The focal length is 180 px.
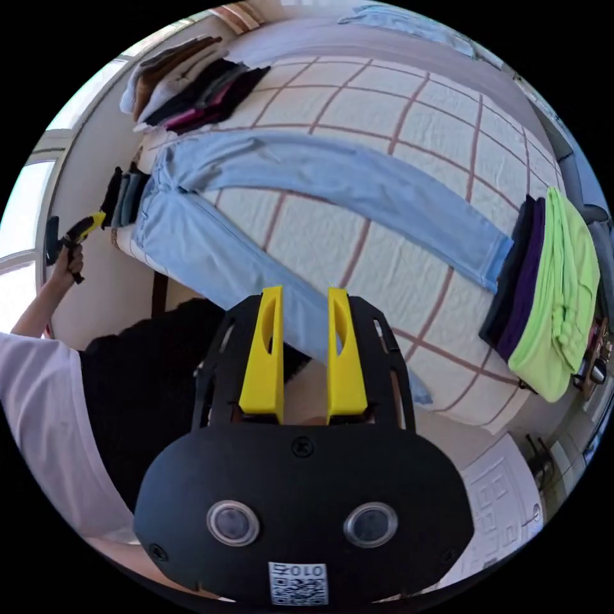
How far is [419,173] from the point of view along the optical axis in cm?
29.4

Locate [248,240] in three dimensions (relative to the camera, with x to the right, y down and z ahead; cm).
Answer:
(-16.0, -19.6, 46.0)

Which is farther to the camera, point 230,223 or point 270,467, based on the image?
point 230,223

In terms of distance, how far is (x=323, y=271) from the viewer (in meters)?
0.417

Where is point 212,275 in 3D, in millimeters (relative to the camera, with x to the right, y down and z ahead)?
(-296, -112, 514)

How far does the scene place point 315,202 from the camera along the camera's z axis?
38.7cm

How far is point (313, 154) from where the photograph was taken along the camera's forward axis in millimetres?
356

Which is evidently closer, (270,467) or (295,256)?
(270,467)

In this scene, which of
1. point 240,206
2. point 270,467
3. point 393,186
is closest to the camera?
point 270,467

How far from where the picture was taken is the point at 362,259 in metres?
0.384

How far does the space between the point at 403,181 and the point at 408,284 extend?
0.802 feet

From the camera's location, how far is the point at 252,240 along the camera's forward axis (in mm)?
458

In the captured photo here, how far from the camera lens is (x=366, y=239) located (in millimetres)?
372

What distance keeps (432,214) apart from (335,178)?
24.1 centimetres

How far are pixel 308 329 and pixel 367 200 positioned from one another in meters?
0.347

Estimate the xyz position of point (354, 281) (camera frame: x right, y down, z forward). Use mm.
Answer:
(113, -70, 400)

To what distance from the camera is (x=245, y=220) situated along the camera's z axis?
0.451 meters

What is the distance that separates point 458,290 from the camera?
1.055 ft

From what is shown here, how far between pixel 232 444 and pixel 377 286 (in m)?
0.401

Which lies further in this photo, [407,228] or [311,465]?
[407,228]

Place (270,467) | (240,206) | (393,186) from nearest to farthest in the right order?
(270,467) < (393,186) < (240,206)

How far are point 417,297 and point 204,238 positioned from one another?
633 millimetres

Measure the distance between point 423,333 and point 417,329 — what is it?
2.0 centimetres
